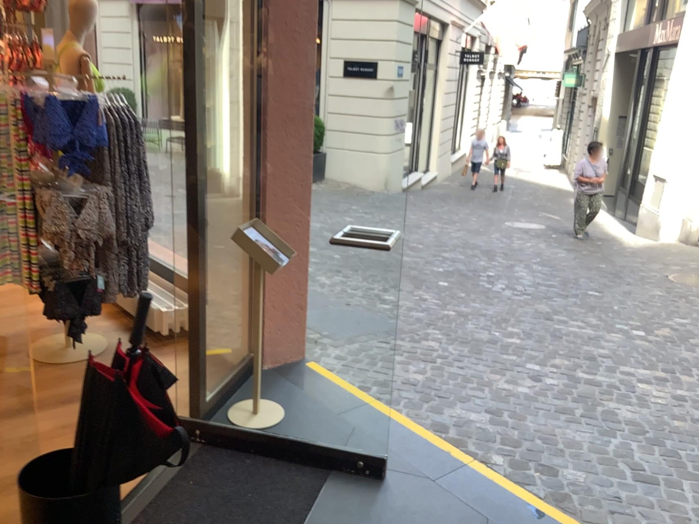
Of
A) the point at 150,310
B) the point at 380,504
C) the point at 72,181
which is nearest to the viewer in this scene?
the point at 380,504

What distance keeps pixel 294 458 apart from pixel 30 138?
1.93m

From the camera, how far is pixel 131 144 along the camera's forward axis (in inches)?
129

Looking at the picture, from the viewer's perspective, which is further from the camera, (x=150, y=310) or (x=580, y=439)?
(x=150, y=310)

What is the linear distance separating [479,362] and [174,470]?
7.47 feet

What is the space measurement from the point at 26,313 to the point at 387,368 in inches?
88.0

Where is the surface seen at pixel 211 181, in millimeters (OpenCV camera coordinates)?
(-721, -422, 3443)

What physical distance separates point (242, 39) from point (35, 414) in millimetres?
1930

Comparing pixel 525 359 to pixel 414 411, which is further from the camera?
pixel 525 359

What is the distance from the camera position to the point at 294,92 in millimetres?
3099

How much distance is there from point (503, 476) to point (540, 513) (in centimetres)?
28

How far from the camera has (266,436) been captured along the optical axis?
275 cm

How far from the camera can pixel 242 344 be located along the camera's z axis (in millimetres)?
3499

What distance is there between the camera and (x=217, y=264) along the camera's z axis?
351 centimetres

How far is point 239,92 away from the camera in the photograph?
3.11 metres

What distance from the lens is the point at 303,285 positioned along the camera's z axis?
3.52 metres

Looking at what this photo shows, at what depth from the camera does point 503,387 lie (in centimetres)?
381

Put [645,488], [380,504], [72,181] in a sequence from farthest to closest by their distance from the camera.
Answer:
[72,181]
[645,488]
[380,504]

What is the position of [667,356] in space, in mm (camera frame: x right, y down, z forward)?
(2260, 673, 4742)

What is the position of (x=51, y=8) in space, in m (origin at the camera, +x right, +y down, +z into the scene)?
(-1.91, -1.62, 4.20)

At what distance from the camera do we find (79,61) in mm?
3221

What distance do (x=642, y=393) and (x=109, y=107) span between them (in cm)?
332
